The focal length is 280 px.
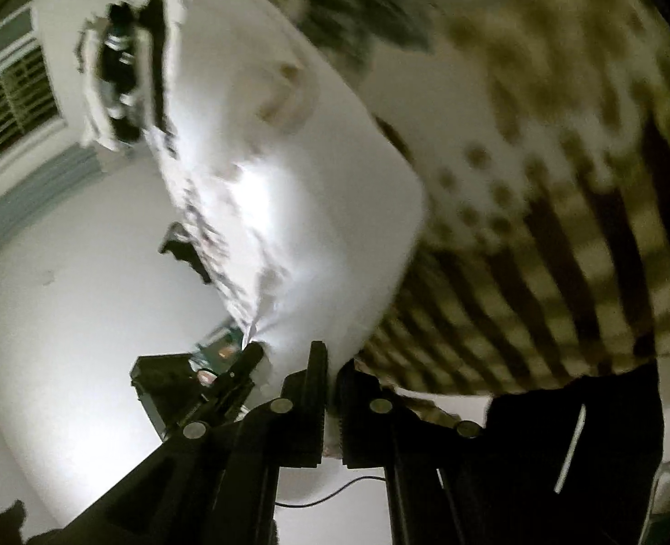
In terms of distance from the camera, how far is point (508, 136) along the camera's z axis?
68 mm

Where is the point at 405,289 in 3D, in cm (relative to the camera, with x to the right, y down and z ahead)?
(4.0, 0.9, 15.5)

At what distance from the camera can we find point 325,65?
4.19 inches

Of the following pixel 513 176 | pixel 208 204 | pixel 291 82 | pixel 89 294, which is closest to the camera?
pixel 513 176

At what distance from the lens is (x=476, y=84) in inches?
2.57

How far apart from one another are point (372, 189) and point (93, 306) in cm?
213.6

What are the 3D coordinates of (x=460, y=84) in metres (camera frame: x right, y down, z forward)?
(0.041, -0.061, 0.069)

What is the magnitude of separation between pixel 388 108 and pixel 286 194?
8.9 cm

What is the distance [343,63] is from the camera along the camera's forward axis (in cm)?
10.1

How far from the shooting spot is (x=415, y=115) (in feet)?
0.294

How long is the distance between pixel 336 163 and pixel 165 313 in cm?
193.7

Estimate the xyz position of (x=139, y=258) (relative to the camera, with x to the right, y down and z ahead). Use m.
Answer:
(-1.394, -0.104, 1.664)

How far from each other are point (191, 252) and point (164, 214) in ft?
2.015

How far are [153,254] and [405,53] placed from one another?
6.925ft

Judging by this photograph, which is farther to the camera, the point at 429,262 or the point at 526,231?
the point at 429,262

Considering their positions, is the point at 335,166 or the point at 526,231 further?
the point at 335,166

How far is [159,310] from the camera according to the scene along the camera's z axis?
1.640 meters

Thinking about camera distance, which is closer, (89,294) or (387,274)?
(387,274)

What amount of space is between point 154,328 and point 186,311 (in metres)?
0.265

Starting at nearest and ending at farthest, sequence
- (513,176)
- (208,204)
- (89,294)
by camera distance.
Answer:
1. (513,176)
2. (208,204)
3. (89,294)

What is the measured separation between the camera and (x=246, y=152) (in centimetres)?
19.5

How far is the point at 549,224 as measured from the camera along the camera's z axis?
72 mm

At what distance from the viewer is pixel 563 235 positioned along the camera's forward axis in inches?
2.75
